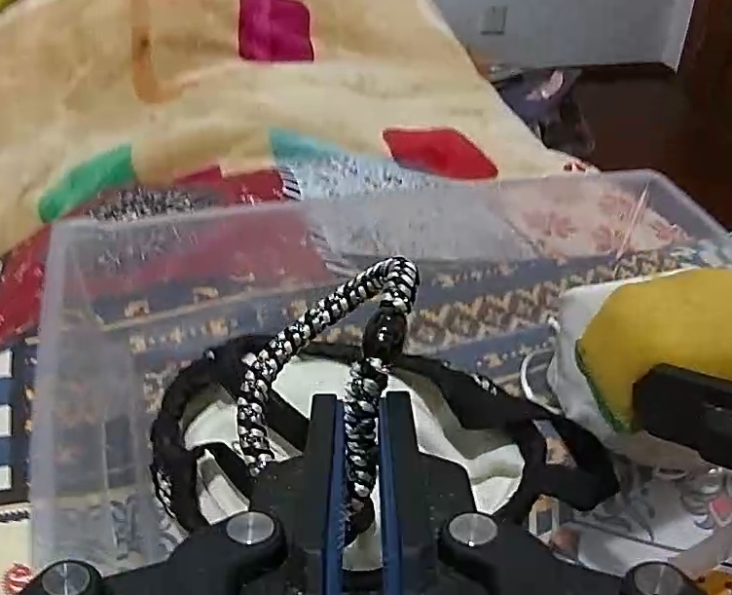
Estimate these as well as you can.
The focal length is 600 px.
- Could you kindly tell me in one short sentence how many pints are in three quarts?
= There are six pints in three quarts.
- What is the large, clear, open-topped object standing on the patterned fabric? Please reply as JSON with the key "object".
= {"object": "plastic bin"}
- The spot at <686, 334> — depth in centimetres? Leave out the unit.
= 13.5
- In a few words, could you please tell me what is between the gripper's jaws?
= A braided cord
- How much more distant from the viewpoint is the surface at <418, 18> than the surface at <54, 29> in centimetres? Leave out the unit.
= 17.6
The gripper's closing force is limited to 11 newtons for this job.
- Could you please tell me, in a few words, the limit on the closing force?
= 11 newtons
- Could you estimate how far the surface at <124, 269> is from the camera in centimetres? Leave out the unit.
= 19.8
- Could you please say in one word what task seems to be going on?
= Tidying
